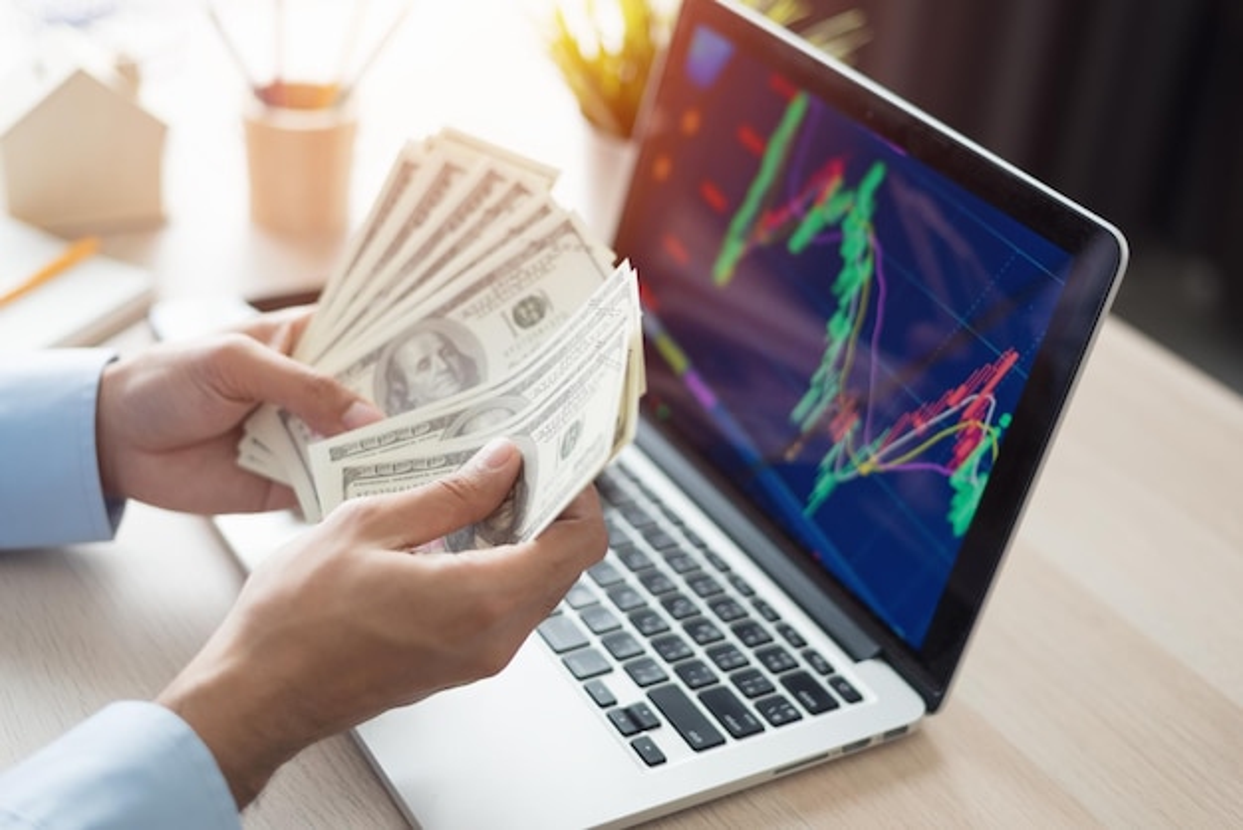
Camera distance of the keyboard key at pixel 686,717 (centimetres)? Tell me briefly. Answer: I'd estimate 88 centimeters.
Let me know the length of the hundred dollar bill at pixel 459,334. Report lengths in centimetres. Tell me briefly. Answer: It's 17 centimeters long.
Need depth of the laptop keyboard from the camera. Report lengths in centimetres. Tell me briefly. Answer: Somewhere near 92 centimeters.
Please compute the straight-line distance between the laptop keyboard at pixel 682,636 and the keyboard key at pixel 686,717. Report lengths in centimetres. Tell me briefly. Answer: They're about 5 centimeters apart.
